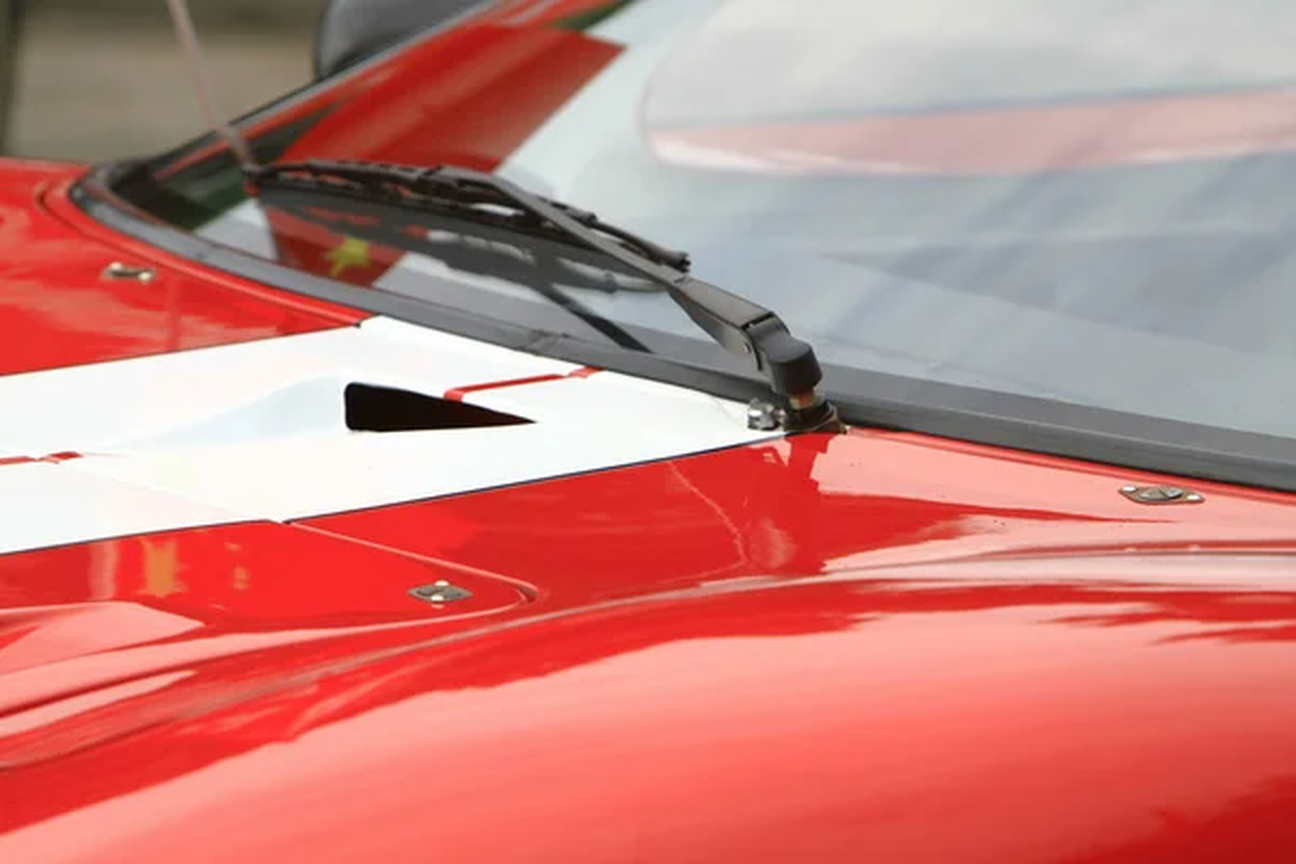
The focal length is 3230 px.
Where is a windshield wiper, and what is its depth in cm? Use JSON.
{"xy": [588, 234], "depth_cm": 229.6}
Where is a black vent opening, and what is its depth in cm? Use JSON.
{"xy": [415, 411], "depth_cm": 219.2}
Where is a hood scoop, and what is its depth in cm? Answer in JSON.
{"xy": [316, 415], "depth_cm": 218.6}
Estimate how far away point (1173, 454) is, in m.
2.023
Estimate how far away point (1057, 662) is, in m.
1.605
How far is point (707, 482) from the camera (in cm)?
202.6
